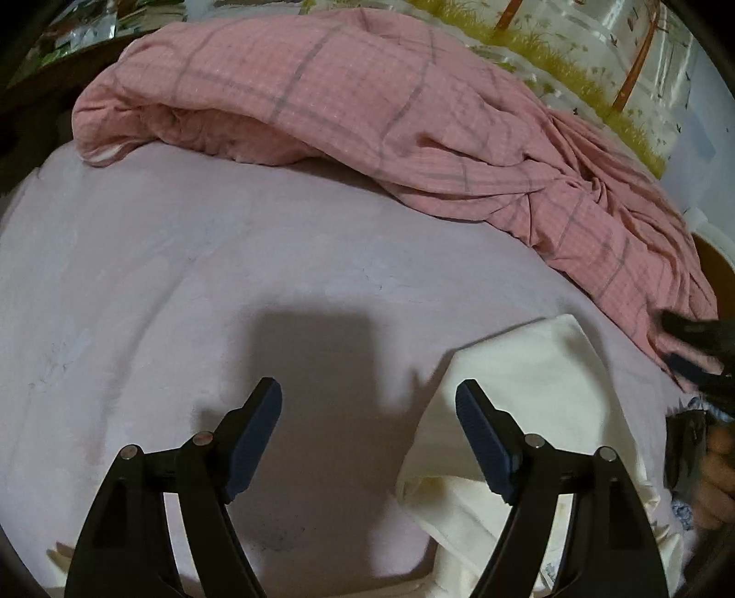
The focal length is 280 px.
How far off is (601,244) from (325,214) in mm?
391

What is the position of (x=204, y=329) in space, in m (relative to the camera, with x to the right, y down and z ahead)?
(-0.101, 0.014, 0.155)

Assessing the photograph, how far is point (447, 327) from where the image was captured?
0.22 m

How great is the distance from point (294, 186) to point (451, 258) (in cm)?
18.1

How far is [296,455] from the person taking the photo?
13.1cm

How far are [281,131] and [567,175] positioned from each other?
1.421ft

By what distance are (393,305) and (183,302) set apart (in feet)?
0.50

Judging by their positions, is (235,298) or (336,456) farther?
(235,298)

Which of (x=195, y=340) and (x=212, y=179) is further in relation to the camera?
(x=212, y=179)

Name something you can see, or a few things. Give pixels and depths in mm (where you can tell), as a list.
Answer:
- pale lilac bedsheet (184, 285): 167 mm
- rumpled pink checked quilt (345, 101): 213 mm
- printed curtain (574, 55)
- cream-white garment (528, 382): 192 mm

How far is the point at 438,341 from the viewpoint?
0.21 meters

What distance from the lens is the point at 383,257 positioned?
0.24m

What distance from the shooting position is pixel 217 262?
188mm

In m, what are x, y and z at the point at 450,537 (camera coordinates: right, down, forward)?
(0.049, 0.132, 0.116)

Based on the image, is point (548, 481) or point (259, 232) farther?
point (259, 232)

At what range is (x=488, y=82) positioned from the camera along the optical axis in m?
0.31

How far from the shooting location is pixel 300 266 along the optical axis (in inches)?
8.23

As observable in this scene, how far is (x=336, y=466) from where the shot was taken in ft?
0.44
